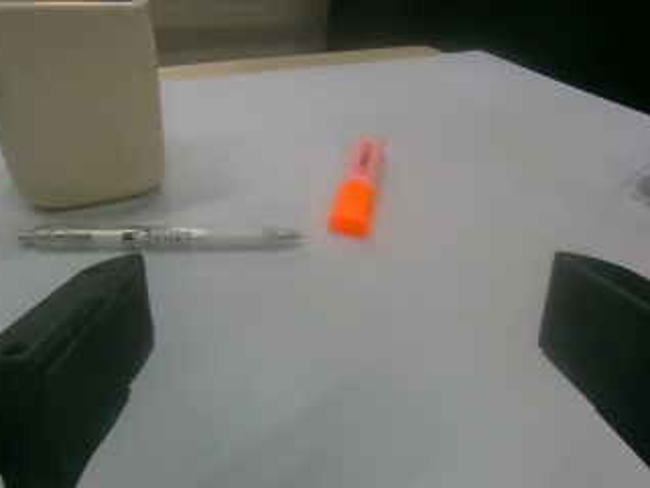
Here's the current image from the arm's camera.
Question: which is deeper the orange highlighter @ (358,188) or the spot at (51,114)
Answer in a sentence.
Answer: The orange highlighter @ (358,188) is the farther one.

Question: depth from camera for the cream square cup @ (68,96)
Use centimeters. A rough figure will do. Tell me briefly.
Answer: Approximately 21cm.

Question: Which has the larger distance to the camera, the spot at (112,55) or the spot at (413,108)? Answer in a sentence.
Answer: The farther one is the spot at (413,108).

Question: How far back from the lens is the spot at (7,27)? Use centimeters. A rough figure will do. Tell me briefly.
Answer: Somewhere near 18cm.

Question: From the camera, how far is the spot at (490,66)? Use centimeters. A rough figure will do. Answer in a sentence.
Answer: The spot at (490,66) sits about 59cm away.

Question: How distant is the orange highlighter @ (358,188) from the cream square cup @ (68,96)? Use centimeters. A rough figure will do. Tell me briefly.
Answer: Best guess: 17cm.

